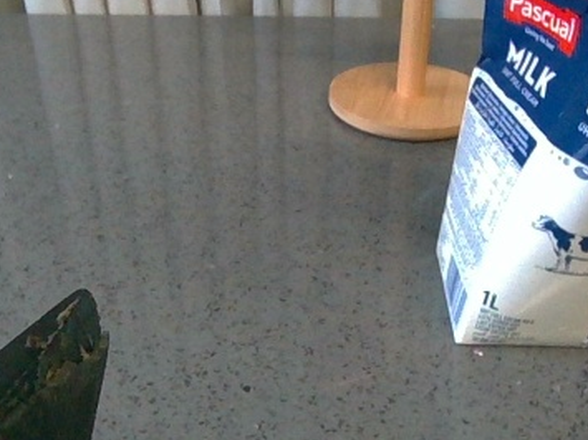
Q: So how far away from us is the spot at pixel <139, 164> in this picture?
A: It's about 44.8 cm away.
Q: Work out how far the milk is from the camera's viewpoint.
A: 23.6 cm from the camera.
Q: is the spot at pixel <91, 86> closer than 75 cm to the camera
A: Yes.
